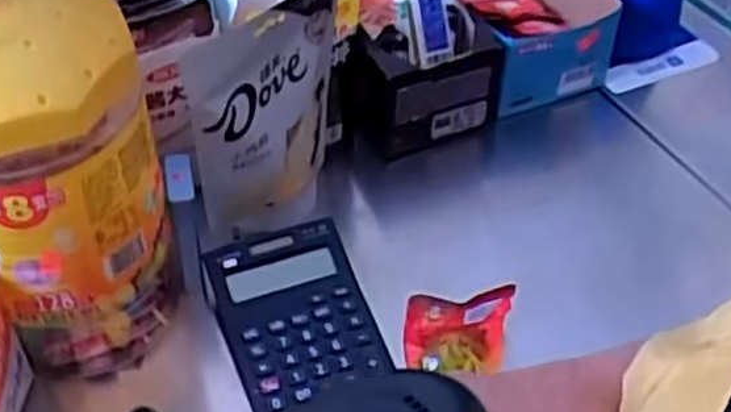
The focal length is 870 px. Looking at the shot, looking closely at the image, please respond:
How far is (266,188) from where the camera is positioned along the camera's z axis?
65.0cm

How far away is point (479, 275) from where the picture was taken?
26.11 inches

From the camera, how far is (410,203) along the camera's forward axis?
733mm

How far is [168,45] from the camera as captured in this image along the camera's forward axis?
2.003 ft

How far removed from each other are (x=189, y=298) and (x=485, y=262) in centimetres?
22.6

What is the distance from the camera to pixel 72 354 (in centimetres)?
57.5

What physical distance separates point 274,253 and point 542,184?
9.70 inches

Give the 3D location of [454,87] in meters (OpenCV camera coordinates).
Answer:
(0.071, -0.097, 0.729)

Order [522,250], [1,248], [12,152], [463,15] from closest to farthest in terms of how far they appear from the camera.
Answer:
[12,152] → [1,248] → [522,250] → [463,15]

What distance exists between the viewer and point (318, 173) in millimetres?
730

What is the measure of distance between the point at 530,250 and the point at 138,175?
31.7 cm

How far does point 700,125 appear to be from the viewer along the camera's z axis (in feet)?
2.543

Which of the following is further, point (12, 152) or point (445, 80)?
point (445, 80)

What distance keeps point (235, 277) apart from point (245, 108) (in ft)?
0.400

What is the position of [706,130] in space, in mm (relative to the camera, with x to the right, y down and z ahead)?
(283, -62, 770)

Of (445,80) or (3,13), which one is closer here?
(3,13)

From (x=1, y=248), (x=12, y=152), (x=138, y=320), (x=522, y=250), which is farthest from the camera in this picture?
(x=522, y=250)

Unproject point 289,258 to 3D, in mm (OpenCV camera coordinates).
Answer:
(-56, 39, 635)

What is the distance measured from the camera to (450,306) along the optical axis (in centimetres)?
64.0

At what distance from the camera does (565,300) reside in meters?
0.666

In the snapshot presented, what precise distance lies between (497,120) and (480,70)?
0.220ft

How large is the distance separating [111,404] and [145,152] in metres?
0.203

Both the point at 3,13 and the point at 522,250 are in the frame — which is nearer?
the point at 3,13
